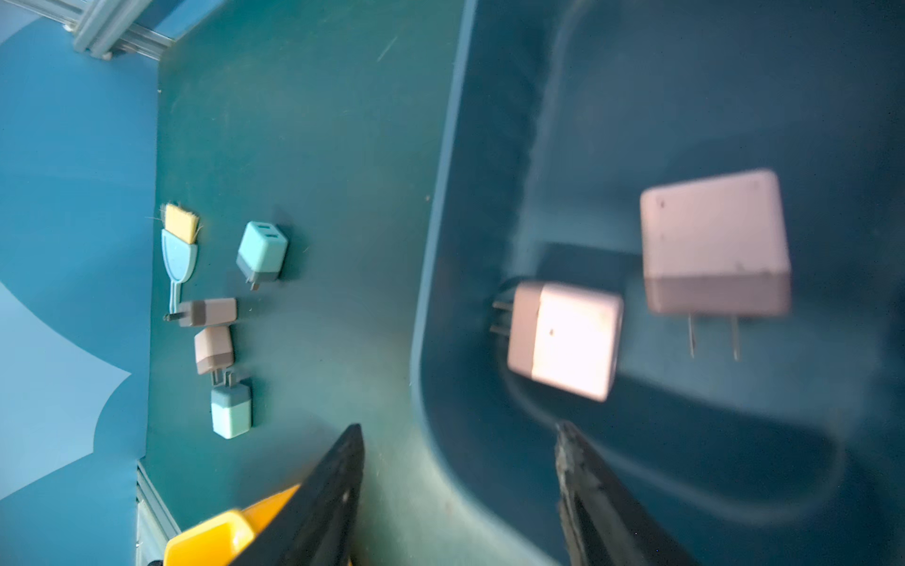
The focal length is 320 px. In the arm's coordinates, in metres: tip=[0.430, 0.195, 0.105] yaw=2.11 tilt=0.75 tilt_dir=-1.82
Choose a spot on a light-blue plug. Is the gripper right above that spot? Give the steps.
Light-blue plug: pixel (262, 248)
Going straight down, the gripper lands at: (533, 388)
Error right in the image ≈ -0.264 m
Error up in the image ≈ 0.077 m
Image right, in the arm's axes = (cos(yaw), sin(yaw)) = (cos(2.11), sin(2.11)) = (-0.513, 0.858)
Image up, in the arm's axes = (-sin(yaw), cos(yaw)) = (-0.858, -0.513)
Move = error right × image right + error up × image up = -0.264 × (-0.513, 0.858) + 0.077 × (-0.858, -0.513) = (0.069, -0.266) m
New position = tip + move = (0.430, 0.195) + (0.069, -0.266) = (0.499, -0.071) m
Length of the move = √(0.069² + (-0.266)²) = 0.275 m
Lined up (within 0.02 m)? 0.275 ≥ 0.02, so no
